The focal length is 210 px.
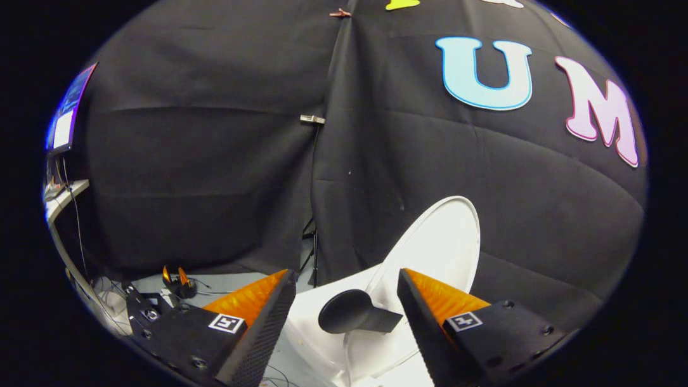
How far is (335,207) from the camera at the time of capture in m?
1.00

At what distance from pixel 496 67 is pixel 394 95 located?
1.370 feet

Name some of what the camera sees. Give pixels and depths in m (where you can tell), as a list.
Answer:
- screen [68,110]
- black cloth wall [204,144]: 0.628 m

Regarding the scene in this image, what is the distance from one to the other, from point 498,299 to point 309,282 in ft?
3.15

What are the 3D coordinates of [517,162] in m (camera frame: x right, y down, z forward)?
(0.468, -0.094, 0.409)

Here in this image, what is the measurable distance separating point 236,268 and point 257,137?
0.87 metres

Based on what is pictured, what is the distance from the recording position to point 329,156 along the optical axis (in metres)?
0.93

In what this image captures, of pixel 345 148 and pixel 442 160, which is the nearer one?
pixel 442 160

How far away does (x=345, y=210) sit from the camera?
1.00 m

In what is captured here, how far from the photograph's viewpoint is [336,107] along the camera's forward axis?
853 mm

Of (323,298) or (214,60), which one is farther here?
(214,60)

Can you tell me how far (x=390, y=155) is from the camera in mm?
767

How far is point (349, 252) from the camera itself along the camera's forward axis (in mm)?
1058

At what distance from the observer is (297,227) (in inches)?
40.70

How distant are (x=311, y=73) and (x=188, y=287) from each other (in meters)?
1.33

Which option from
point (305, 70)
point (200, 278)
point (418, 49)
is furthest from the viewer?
point (200, 278)

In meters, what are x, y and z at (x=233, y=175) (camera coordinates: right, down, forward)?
(-0.450, -0.082, 0.755)

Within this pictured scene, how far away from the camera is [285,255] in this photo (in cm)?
106.8
